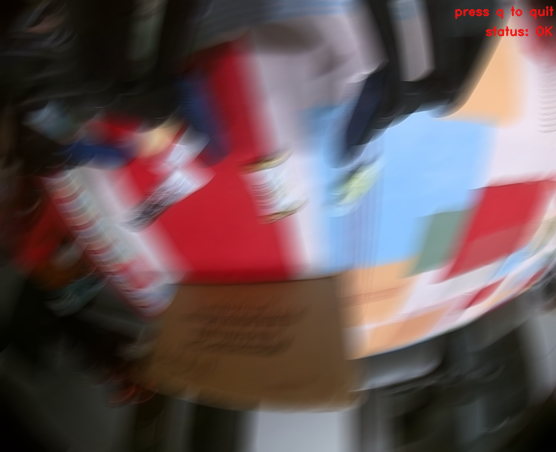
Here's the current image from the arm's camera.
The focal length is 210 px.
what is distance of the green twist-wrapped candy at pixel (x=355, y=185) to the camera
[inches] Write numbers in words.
Six inches.
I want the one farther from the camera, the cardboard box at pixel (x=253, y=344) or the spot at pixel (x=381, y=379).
The spot at pixel (x=381, y=379).
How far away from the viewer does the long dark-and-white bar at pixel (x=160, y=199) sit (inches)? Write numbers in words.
Seven inches.
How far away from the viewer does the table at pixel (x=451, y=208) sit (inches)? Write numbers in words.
Seven inches.
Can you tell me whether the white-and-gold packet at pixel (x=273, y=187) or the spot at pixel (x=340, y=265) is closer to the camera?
The white-and-gold packet at pixel (x=273, y=187).
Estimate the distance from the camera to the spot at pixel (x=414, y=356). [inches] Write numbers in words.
Nineteen inches.
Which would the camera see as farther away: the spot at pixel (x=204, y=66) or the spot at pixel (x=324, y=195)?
The spot at pixel (x=324, y=195).
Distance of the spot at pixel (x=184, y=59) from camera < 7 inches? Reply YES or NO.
YES.
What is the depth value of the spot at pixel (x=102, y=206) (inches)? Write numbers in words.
Eight inches.
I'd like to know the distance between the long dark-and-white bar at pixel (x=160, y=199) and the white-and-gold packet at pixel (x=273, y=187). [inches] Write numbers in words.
Four inches.
